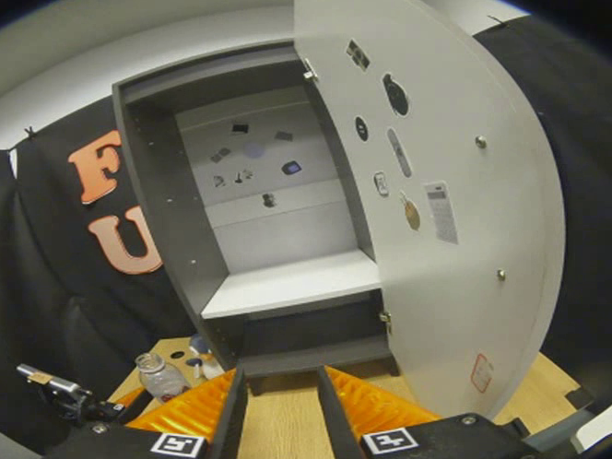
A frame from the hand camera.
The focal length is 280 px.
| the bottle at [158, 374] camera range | 37 cm. |
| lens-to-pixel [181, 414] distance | 8 cm. |
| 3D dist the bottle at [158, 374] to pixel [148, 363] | 3 cm. |
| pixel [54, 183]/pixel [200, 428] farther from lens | Pixel [54, 183]. |
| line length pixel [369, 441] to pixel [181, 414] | 7 cm. |
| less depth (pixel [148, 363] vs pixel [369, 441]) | Pixel [369, 441]. |
